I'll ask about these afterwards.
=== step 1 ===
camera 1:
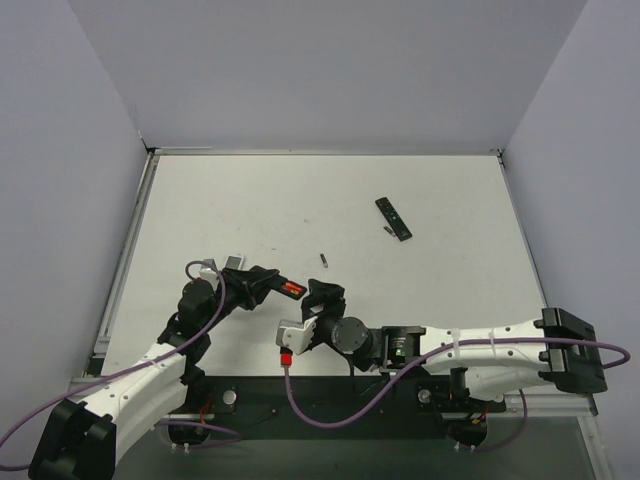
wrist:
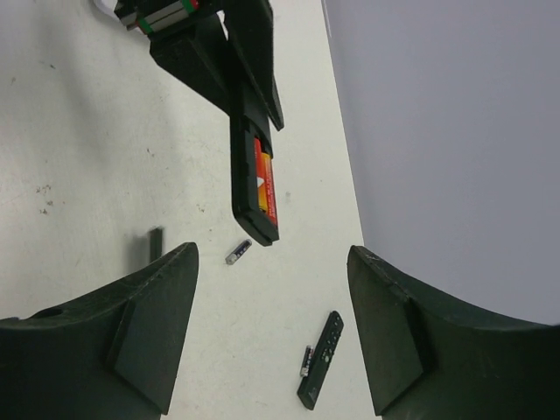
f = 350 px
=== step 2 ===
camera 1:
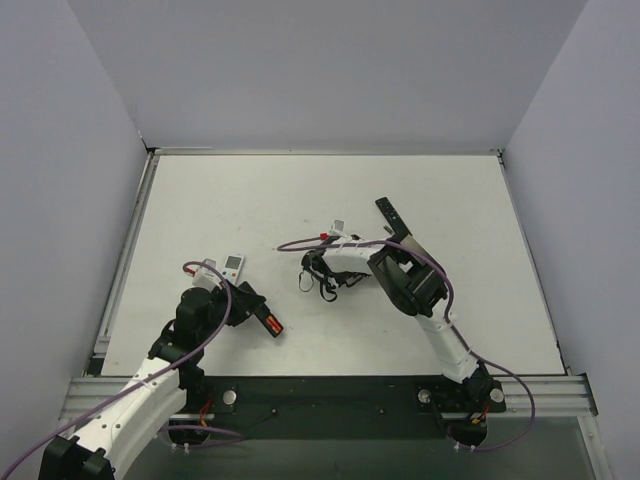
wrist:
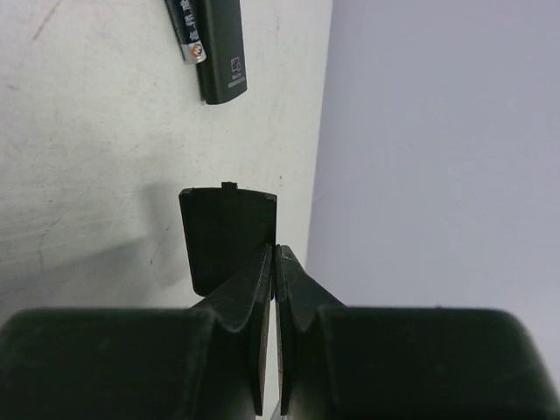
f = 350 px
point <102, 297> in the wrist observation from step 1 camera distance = 8.5 cm
